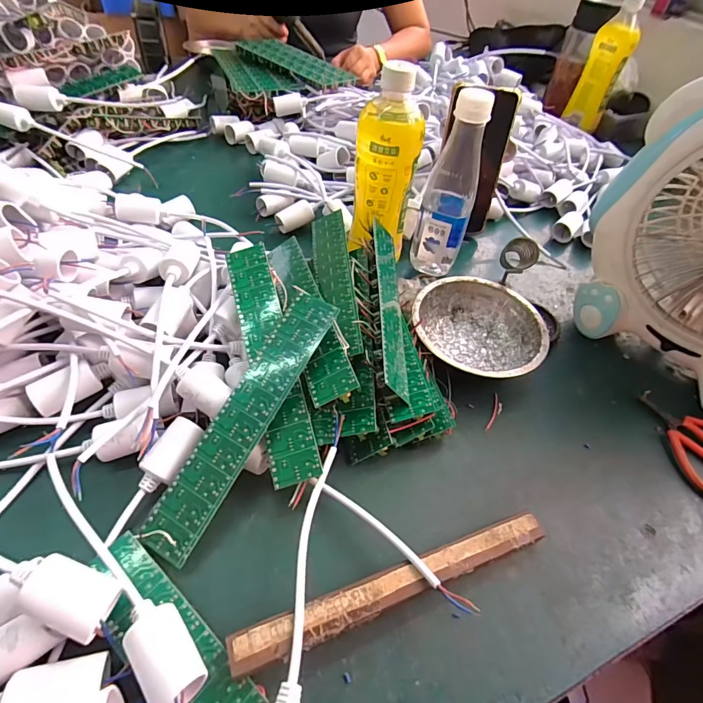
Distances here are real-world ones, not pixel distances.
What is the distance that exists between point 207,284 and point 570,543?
380mm

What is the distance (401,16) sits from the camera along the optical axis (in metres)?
1.023

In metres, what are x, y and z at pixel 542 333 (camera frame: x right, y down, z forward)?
(0.185, -0.018, 0.396)

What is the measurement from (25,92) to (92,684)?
0.661 meters

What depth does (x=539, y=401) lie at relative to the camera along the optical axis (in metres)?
0.395

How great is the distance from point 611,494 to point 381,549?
0.641 feet

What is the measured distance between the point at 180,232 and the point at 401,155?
0.266 meters

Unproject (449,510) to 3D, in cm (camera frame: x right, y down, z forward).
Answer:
(7.6, 12.3, 32.3)

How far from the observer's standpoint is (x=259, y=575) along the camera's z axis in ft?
0.925

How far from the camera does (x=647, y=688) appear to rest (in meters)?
0.866

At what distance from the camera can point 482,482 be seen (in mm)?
335

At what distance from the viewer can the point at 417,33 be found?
1007mm

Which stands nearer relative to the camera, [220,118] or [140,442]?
[140,442]

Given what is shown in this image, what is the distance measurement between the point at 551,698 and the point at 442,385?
0.215m

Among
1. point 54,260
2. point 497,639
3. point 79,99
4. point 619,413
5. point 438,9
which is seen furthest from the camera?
point 438,9

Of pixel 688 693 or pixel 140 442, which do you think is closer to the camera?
pixel 140 442

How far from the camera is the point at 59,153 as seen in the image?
56.4cm

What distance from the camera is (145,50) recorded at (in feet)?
2.545

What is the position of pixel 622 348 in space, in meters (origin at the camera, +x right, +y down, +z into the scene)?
(0.299, -0.004, 0.451)

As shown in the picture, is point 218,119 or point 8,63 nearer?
point 8,63

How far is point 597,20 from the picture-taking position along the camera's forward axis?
0.725 m

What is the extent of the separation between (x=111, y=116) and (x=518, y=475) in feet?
2.278

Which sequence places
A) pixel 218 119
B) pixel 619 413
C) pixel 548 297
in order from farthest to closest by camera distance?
1. pixel 218 119
2. pixel 548 297
3. pixel 619 413
